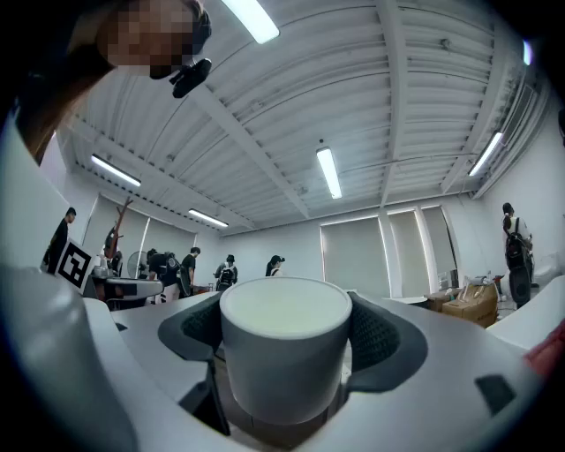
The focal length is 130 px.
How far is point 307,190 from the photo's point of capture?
256.3 centimetres

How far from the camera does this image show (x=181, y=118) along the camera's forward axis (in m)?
1.448

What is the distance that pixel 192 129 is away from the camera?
1.662 meters

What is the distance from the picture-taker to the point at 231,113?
1.526 metres

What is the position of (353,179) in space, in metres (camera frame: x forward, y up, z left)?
(2.805, 1.095, -1.643)

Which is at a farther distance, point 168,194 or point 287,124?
point 168,194

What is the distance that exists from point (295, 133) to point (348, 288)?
393.7 cm

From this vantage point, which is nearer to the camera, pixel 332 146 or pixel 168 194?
pixel 332 146

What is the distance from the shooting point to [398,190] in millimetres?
2922

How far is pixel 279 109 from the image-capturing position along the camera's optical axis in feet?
4.985

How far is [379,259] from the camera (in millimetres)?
3209

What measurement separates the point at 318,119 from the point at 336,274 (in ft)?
12.355

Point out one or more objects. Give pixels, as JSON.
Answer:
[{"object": "white cylindrical cup", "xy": [284, 352]}]

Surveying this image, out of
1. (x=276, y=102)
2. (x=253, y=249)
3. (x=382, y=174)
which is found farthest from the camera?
(x=253, y=249)

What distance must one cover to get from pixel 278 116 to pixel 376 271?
4.173 m

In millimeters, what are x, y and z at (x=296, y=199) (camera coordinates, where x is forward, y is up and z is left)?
(3386, 711, -340)

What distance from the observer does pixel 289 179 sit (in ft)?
9.540

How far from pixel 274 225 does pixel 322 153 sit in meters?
3.403
